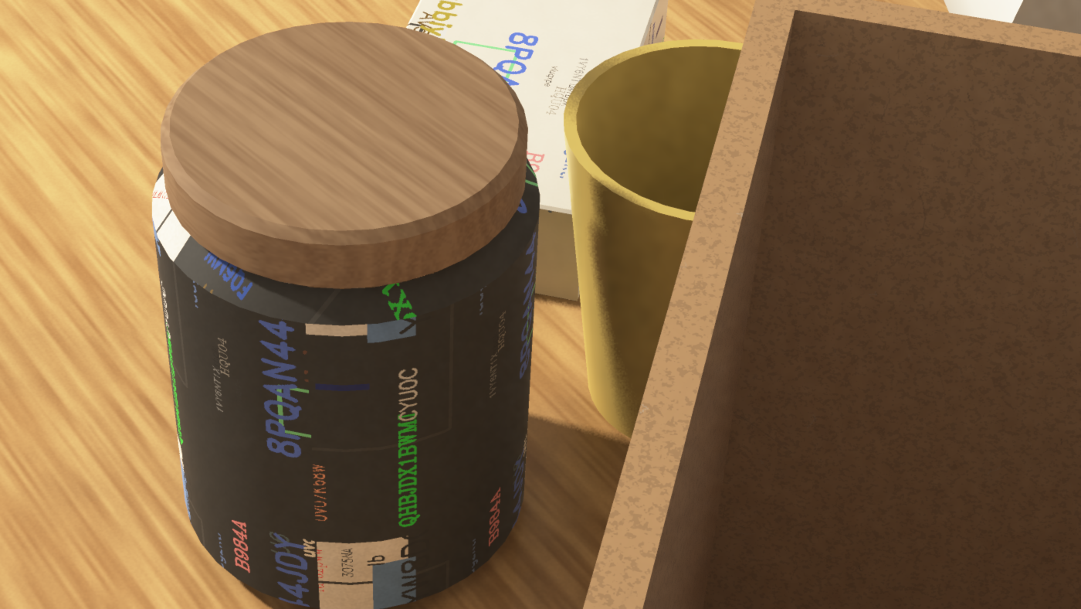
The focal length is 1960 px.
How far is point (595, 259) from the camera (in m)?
0.463
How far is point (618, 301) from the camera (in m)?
0.465
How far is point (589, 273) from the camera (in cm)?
47.1
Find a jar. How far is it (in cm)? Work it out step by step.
Pixel: (348, 310)
Edge pixels: (164, 315), (533, 315)
Size in pixels = 533 - 164 = 369 px
Physical size: about 7.9 cm
Distance from the camera = focal length * physical size / size in pixels = 1960 * 7.9 / 369 = 42.0 cm
